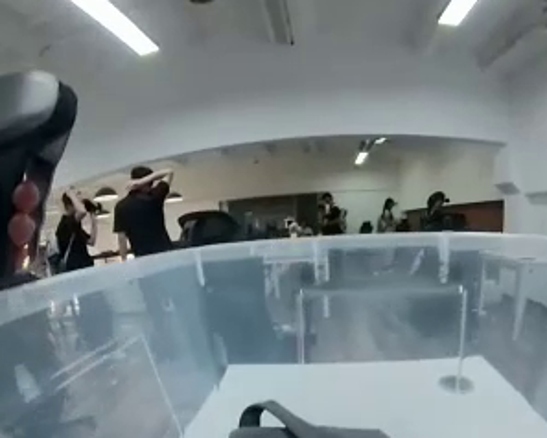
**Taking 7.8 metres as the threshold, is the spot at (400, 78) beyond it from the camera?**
No.

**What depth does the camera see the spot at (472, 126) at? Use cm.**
300.7

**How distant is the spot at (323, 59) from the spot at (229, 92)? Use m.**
1.146

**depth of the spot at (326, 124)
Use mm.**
3286

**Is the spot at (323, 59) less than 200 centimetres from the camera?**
No.

